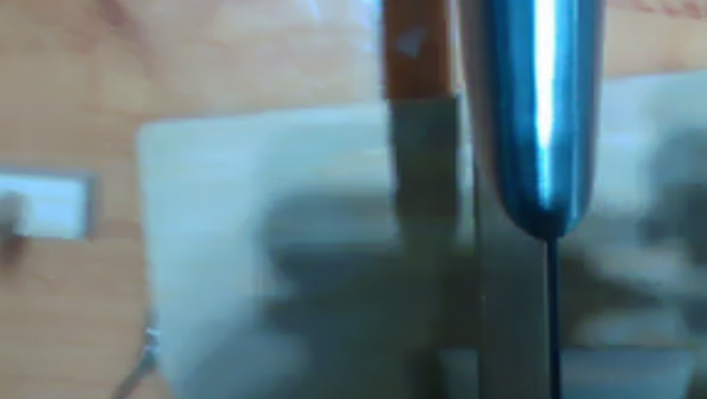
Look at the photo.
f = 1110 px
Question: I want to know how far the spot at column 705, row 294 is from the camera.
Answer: 35.6cm

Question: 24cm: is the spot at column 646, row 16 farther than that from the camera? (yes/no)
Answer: yes

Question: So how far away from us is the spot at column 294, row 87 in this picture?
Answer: 36.1cm

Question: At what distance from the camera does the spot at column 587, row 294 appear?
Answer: 35.6cm

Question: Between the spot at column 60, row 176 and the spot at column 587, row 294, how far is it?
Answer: 17.2cm

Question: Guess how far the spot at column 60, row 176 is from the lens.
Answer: 35.1cm

